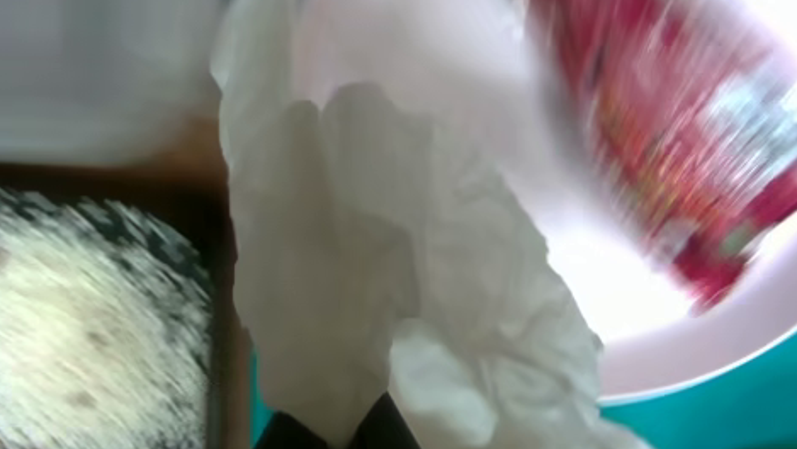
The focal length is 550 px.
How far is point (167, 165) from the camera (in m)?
0.207
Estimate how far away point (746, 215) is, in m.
0.171
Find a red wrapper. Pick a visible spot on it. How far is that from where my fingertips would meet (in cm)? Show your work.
Where the fingertips would meet: at (334, 386), depth ≈ 9.5 cm
Red wrapper: at (680, 70), depth ≈ 16.1 cm
Ahead = object depth − fingertip depth = 16.1 − 9.5 = 6.6 cm
Right of the fingertips ≈ 10.1 cm
Down from the fingertips ≈ -6.9 cm
Straight-line distance = √(ahead² + right² + down²) = √(6.6² + 10.1² + (-6.9)²) = 13.9 cm
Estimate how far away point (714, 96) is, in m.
0.163
